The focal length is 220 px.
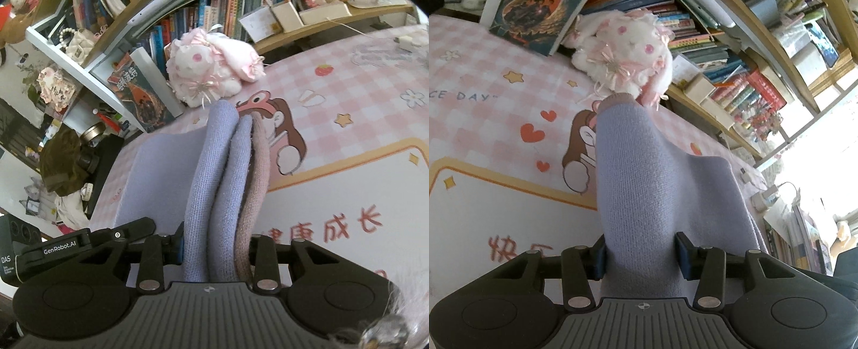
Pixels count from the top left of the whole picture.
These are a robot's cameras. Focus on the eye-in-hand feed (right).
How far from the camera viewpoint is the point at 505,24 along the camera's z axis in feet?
0.975

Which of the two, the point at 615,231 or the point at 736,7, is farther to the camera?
the point at 736,7

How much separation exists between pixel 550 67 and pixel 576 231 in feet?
1.018

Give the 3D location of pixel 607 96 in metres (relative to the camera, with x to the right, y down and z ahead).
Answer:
(-0.069, -0.151, 0.404)

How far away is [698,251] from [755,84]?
0.653 meters

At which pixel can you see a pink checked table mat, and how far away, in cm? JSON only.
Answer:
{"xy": [481, 122], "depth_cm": 21.1}

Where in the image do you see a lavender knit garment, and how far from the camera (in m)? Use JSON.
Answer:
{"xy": [641, 187], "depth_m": 0.134}

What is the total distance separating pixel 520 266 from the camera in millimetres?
78

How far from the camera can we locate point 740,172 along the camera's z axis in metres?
0.605

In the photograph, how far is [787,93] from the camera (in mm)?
590

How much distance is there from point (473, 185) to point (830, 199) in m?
2.445

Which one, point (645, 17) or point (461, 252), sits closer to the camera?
point (461, 252)

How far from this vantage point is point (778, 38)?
37.3 centimetres

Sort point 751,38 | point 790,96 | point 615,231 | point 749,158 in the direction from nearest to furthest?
point 615,231 → point 751,38 → point 790,96 → point 749,158

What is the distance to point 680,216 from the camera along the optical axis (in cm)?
15.1

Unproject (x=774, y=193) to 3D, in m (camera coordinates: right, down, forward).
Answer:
(0.348, 0.047, 0.516)

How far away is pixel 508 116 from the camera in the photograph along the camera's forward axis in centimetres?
24.2

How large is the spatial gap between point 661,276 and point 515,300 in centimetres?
7.8

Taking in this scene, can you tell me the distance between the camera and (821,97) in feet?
1.806
